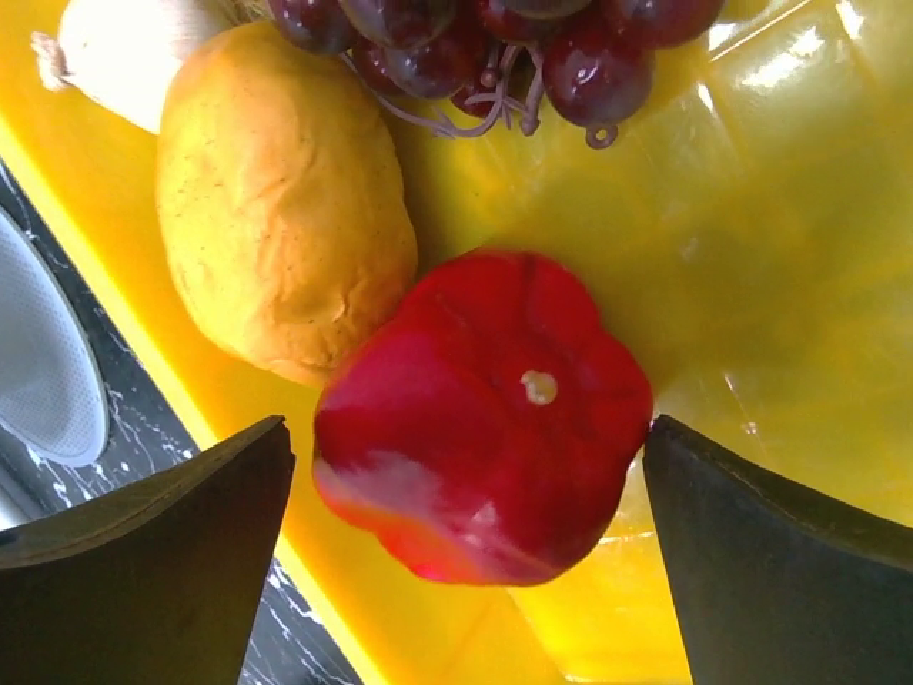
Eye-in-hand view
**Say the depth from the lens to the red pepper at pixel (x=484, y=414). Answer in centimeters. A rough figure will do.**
12 cm

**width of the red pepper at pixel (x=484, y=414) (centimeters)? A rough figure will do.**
6 cm

